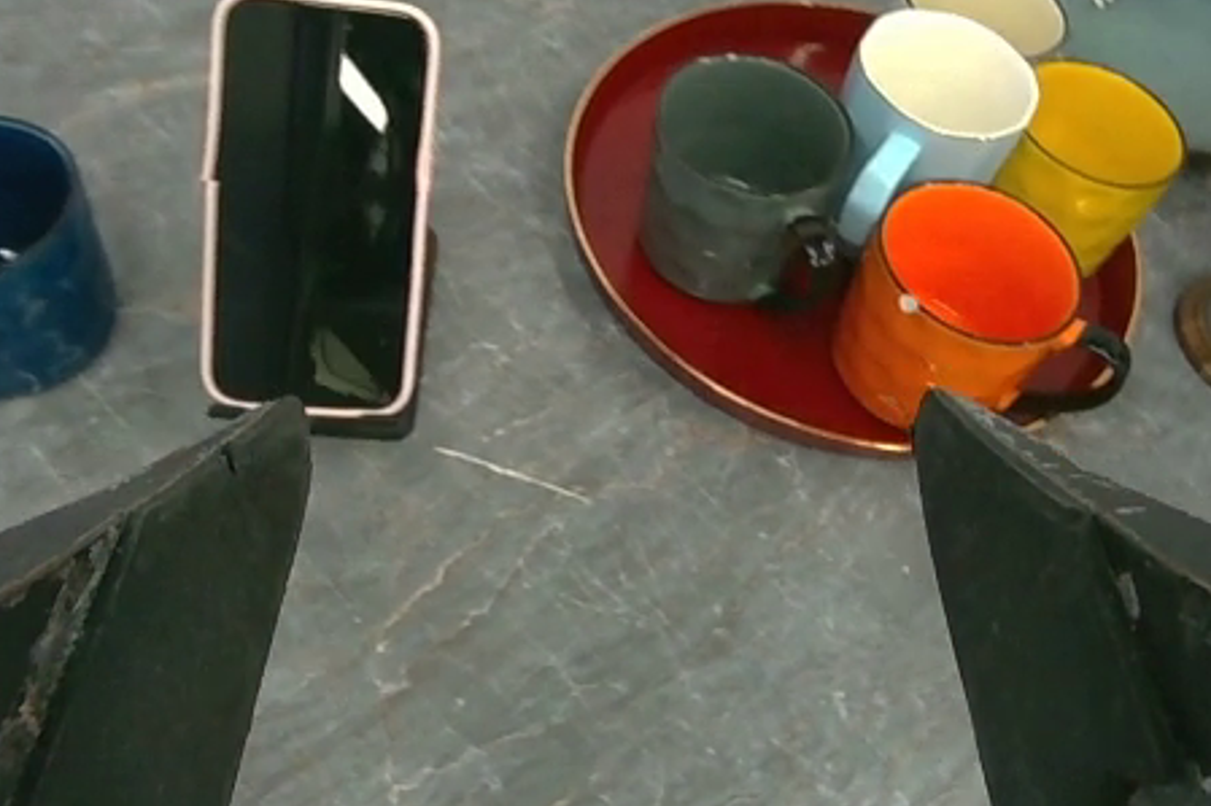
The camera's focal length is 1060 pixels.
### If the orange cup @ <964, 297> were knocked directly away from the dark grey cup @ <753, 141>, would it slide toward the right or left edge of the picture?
right

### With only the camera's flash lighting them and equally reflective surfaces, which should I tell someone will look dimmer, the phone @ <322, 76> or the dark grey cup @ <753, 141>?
the dark grey cup

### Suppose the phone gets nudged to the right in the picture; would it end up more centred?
yes

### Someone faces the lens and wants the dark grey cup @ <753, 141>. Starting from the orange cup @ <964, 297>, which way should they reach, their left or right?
right

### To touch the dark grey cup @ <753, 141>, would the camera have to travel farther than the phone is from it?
yes

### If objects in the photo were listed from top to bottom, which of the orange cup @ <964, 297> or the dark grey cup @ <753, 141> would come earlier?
the dark grey cup

